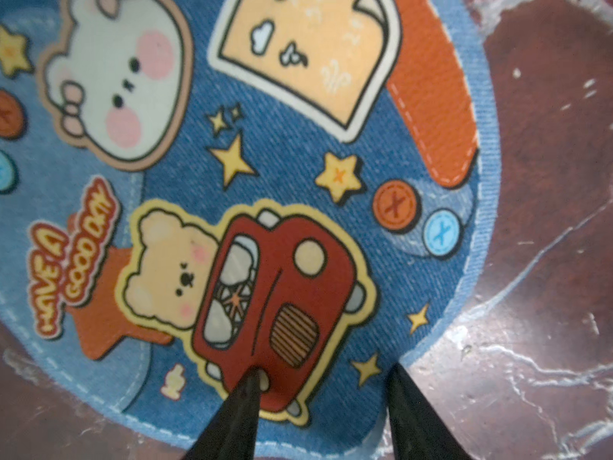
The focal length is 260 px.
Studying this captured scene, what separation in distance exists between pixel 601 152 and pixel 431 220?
5.5 cm

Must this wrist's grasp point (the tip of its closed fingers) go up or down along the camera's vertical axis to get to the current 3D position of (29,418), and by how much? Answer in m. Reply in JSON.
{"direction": "down", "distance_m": 0.023}

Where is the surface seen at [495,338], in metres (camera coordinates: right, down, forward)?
(0.068, 0.036, 0.088)

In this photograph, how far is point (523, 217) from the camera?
0.079 meters

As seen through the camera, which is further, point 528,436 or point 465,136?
point 528,436

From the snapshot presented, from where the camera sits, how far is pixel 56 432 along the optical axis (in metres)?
0.114

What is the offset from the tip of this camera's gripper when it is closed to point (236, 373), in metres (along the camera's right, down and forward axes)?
(-0.032, 0.000, 0.003)

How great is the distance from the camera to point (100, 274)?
95 mm

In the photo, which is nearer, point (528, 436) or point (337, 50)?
point (337, 50)

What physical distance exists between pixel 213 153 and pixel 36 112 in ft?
0.185

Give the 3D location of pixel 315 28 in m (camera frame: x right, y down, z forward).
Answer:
(0.003, -0.053, 0.072)

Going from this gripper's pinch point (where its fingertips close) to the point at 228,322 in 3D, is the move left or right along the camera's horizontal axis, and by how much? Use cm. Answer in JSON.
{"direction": "left", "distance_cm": 3.4}

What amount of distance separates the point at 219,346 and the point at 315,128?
0.258 feet

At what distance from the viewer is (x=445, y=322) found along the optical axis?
86 millimetres

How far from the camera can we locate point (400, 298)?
83mm

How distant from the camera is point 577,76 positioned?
0.070 m

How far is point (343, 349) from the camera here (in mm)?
89

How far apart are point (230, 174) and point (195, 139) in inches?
0.55

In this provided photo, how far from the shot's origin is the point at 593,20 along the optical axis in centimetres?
6.7

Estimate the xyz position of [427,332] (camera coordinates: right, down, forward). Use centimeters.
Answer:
(4.2, 3.3, 8.6)

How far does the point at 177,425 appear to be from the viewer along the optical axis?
0.105m

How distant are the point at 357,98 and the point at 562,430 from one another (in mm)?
138

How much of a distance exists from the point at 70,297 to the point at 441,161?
134 mm

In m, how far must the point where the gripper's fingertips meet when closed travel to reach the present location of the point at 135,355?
0.070
